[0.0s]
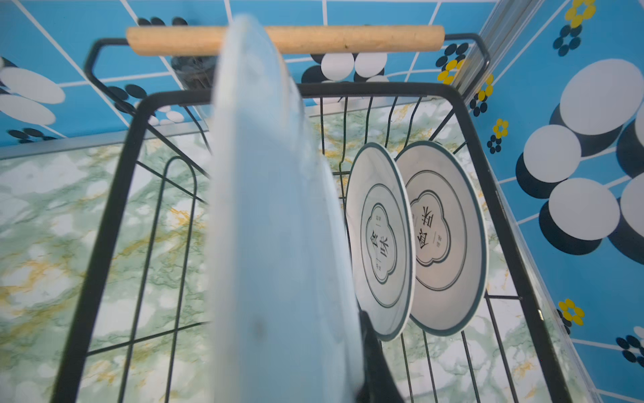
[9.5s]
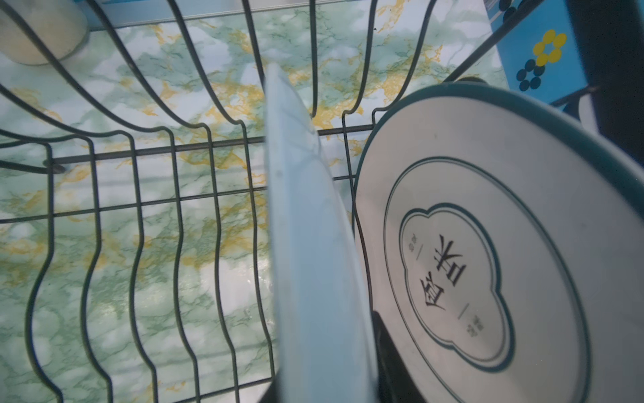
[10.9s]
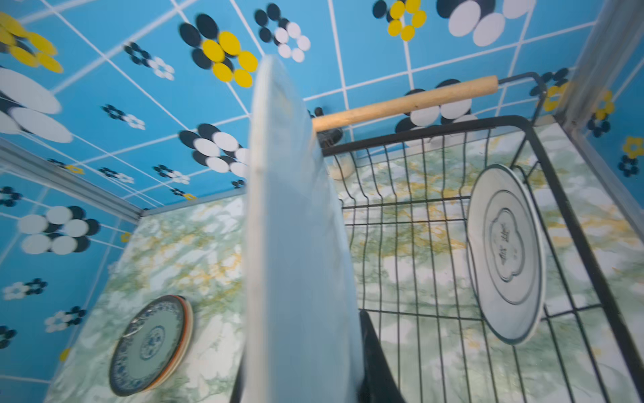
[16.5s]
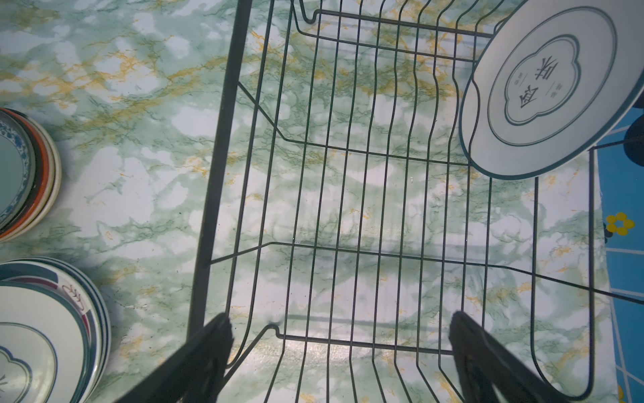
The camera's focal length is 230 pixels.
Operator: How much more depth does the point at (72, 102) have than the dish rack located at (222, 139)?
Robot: 137 mm
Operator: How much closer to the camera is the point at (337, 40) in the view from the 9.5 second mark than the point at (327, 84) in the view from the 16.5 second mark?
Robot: 91 mm
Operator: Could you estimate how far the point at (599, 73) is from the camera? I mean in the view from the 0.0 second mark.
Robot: 263 mm
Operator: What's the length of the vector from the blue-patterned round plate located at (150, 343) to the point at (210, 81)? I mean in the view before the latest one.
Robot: 457 mm
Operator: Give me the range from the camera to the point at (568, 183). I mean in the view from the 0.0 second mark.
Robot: 309 mm
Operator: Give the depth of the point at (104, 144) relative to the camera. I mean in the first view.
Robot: 351 mm
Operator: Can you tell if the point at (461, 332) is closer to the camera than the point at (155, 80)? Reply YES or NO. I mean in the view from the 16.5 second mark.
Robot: YES
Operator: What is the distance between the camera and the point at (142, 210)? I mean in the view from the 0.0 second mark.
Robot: 320 mm
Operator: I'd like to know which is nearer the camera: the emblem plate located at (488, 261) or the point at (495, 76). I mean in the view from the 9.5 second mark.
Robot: the emblem plate located at (488, 261)
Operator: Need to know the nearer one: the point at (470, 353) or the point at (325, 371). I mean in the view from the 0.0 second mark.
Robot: the point at (325, 371)
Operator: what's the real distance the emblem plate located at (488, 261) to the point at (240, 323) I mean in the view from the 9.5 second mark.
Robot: 180 mm
